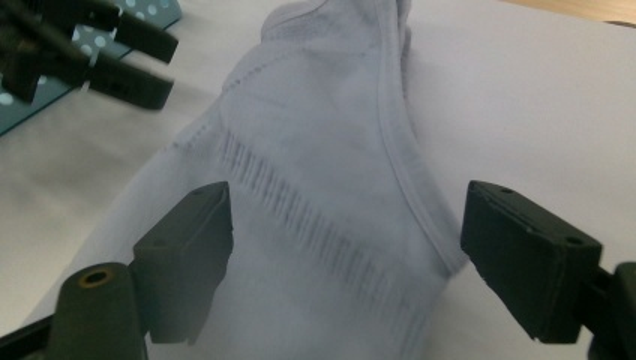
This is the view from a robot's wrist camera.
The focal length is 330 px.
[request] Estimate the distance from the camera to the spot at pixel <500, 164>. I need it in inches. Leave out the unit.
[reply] 7.6
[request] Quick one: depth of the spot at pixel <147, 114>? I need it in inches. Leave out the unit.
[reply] 10.5
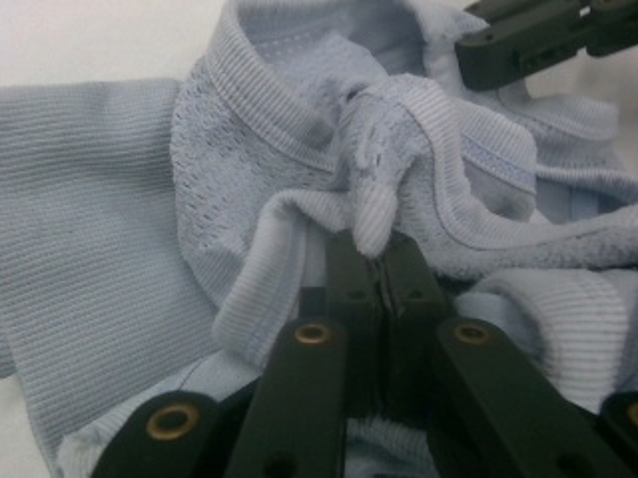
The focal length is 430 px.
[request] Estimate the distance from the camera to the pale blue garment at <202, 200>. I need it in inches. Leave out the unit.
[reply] 4.3
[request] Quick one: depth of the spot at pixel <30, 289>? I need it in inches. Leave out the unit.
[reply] 3.6
